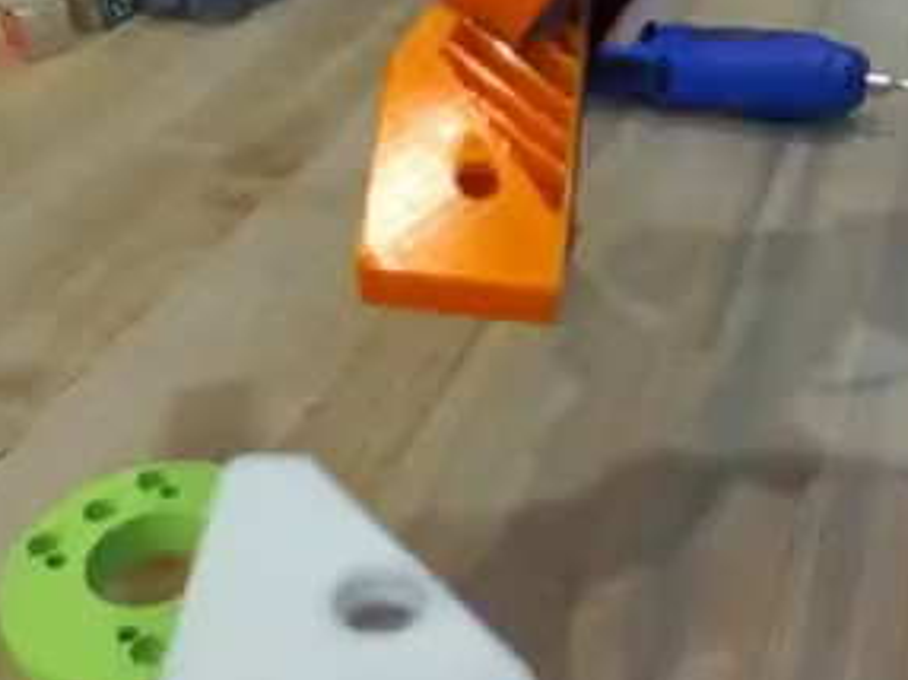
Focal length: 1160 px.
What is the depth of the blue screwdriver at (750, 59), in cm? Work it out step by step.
Actual size ~ 4.6 cm
Edges: (747, 117), (752, 28)
Size in the image = sqrt((752 - 747)**2 + (117 - 28)**2) = 89 px
Depth = focal length * actual size / size in the image = 1160 * 4.6 / 89 = 60.0 cm
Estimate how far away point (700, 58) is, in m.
0.601
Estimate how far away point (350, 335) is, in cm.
47.0
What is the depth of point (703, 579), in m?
0.369
